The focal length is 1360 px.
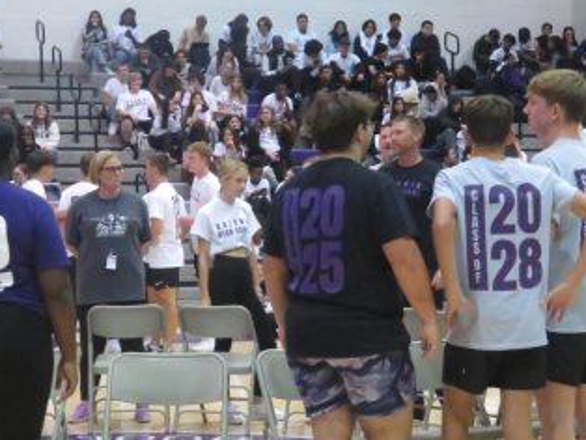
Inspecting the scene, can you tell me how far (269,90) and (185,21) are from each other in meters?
1.93

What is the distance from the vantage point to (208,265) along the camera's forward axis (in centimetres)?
816

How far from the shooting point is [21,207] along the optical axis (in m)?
4.13

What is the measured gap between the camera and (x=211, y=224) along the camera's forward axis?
8.02 m

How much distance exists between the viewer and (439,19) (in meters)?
21.0

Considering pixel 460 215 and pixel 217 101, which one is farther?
pixel 217 101

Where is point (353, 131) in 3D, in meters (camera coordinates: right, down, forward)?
(0.20, -0.30, 4.58)

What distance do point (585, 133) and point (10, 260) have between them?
2.26 m

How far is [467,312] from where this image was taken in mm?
4591

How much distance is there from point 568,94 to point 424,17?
16.2m

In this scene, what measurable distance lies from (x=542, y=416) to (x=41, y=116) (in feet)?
39.3

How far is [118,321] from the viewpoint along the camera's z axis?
737cm

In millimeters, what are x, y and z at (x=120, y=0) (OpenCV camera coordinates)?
(-2433, -3092, 19139)

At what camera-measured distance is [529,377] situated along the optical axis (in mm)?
4629

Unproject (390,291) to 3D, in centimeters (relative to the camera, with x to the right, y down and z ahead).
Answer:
(32, 24, 451)

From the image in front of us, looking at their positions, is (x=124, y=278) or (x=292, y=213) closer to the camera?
(x=292, y=213)

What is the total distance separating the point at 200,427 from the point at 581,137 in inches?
140

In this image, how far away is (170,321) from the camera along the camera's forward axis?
348 inches

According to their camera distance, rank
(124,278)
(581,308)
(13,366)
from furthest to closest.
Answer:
(124,278) → (581,308) → (13,366)

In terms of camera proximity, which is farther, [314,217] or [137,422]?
[137,422]

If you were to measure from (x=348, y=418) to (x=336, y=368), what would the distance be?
0.18 m

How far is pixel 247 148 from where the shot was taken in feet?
53.7

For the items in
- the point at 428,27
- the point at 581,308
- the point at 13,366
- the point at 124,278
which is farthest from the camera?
the point at 428,27
